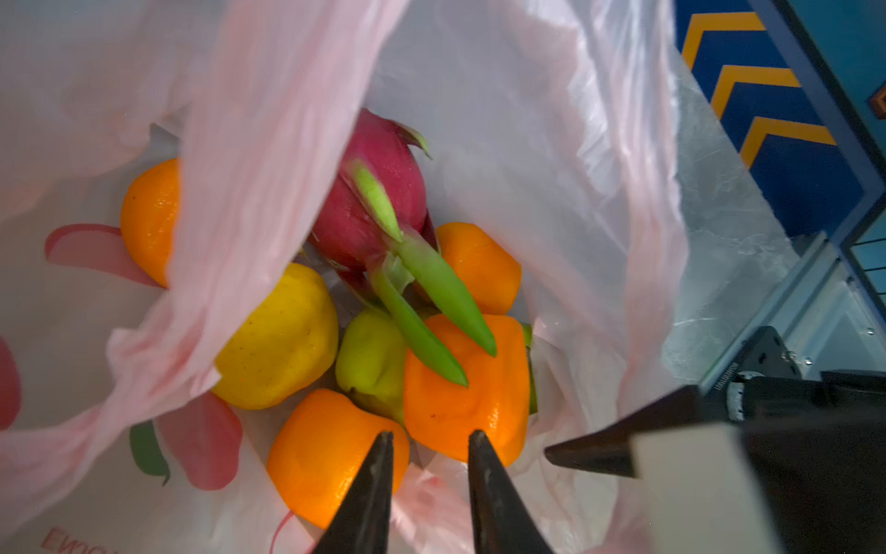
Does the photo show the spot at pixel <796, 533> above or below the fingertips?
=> below
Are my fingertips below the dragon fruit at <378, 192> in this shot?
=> yes
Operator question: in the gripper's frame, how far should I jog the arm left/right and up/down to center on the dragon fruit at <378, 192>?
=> left: 2.5cm / up: 5.1cm
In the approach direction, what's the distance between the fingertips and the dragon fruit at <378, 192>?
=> 9.3cm
